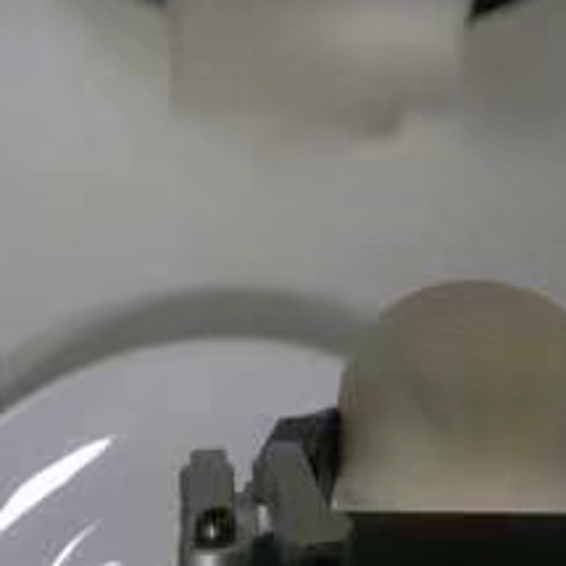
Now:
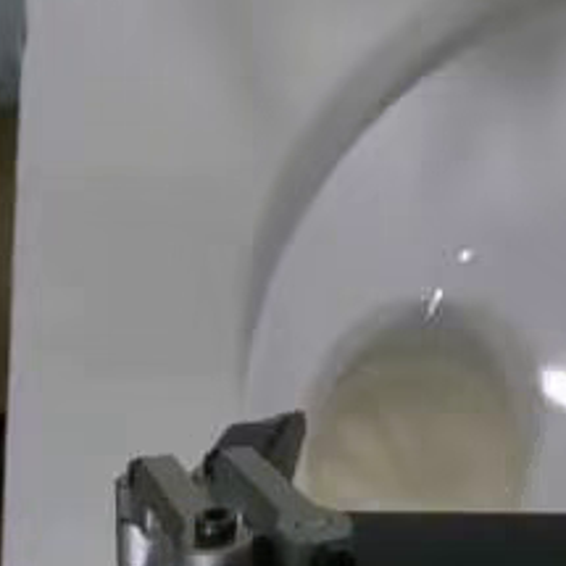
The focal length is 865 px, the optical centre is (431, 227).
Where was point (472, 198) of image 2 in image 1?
[30, 525]
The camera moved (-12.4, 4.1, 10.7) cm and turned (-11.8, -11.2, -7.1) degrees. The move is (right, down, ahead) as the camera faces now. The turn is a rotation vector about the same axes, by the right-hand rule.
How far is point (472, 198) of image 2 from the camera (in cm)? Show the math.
Match in image 1: (30, 525)
Lens distortion: small
Corrected for the turn = (30, 525) rotated by (11.8, 11.2, 7.1) degrees = (213, 288)
Parallax in x = 213 - 472 = -259 px
Pixels from centre = 213 - 431 = -218 px
Depth = (focal length * move right - pixels from centre * move ahead) / parallax = (865 * (-12.4) - (-218) * 10.7) / (-259) = (-10726 - (-2332.6)) / (-259) = -8393.4 / (-259) = 32.4 cm
